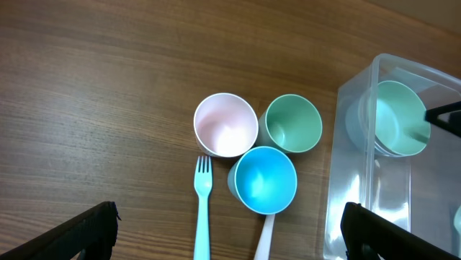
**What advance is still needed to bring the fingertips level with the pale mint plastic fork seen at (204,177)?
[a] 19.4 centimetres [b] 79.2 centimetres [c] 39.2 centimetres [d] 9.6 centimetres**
[a] 19.4 centimetres

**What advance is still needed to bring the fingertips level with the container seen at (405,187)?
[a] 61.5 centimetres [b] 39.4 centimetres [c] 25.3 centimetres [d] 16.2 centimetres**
[c] 25.3 centimetres

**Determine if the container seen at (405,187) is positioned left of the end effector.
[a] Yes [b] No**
[b] No

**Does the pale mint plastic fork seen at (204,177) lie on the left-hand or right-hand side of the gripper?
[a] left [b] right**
[a] left

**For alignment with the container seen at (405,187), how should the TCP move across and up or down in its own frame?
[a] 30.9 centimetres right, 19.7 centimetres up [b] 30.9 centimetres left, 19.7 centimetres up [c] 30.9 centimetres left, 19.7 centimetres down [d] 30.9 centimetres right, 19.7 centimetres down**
[d] 30.9 centimetres right, 19.7 centimetres down

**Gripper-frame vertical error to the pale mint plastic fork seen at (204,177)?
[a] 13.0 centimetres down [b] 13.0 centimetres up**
[a] 13.0 centimetres down

